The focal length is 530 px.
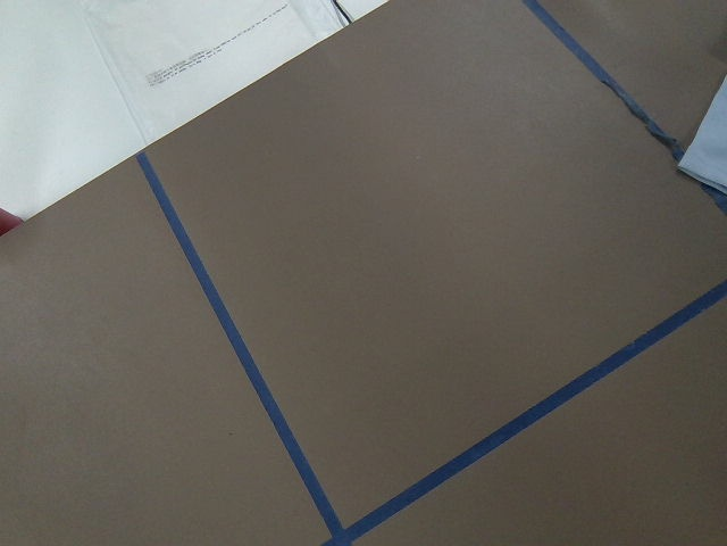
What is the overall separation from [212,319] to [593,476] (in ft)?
1.08

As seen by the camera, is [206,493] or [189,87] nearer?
[206,493]

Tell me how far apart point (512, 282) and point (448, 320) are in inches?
2.43

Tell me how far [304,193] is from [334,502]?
0.26m

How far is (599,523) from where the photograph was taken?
37.8cm

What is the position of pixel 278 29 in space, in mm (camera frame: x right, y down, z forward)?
(-108, -314, 671)

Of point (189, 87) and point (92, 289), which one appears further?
point (189, 87)

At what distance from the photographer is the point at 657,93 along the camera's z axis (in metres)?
0.47

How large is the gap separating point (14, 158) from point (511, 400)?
0.67 m

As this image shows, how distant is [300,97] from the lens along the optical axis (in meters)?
0.52

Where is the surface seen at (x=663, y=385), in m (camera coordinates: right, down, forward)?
(0.226, 0.082, 0.398)

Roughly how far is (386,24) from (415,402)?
0.37 meters

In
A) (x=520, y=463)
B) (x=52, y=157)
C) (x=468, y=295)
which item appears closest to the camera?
(x=520, y=463)

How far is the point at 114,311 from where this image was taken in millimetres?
477

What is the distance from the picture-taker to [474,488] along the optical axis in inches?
15.59

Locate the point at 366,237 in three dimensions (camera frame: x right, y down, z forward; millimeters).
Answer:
(2, -34, 465)

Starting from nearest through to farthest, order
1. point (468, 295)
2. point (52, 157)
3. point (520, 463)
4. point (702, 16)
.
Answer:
1. point (520, 463)
2. point (468, 295)
3. point (702, 16)
4. point (52, 157)

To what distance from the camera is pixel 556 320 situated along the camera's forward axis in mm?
423

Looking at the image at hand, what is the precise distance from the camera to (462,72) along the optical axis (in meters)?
0.50

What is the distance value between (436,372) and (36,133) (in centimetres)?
60.2

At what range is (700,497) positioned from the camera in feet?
1.23

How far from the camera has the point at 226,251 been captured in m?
0.48

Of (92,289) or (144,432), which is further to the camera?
(92,289)
